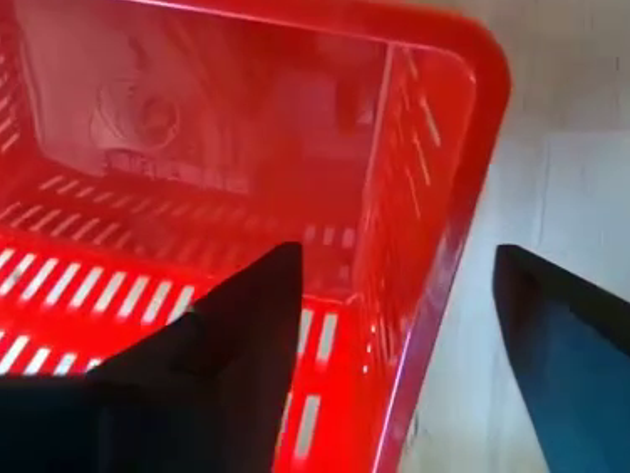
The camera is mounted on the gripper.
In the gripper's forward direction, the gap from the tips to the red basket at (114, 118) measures 4.0 cm.
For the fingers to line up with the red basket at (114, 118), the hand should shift 7.3 cm to the left.
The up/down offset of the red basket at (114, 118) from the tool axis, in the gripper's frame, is 2.2 cm up.
